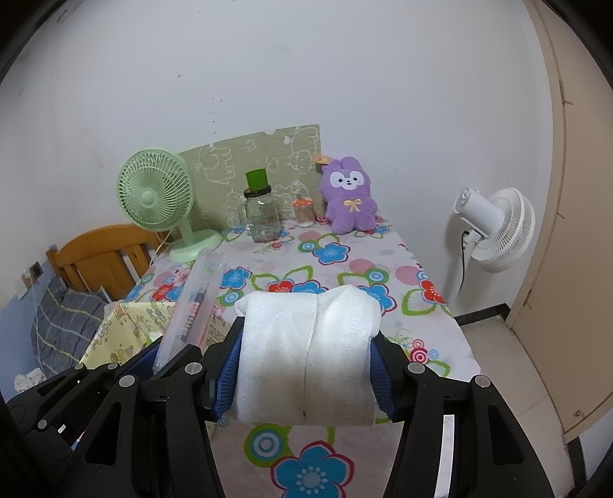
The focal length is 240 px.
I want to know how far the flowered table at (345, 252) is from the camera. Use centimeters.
52.0 cm.
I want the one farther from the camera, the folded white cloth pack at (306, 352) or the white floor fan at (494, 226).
The white floor fan.
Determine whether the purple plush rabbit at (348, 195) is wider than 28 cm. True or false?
False.
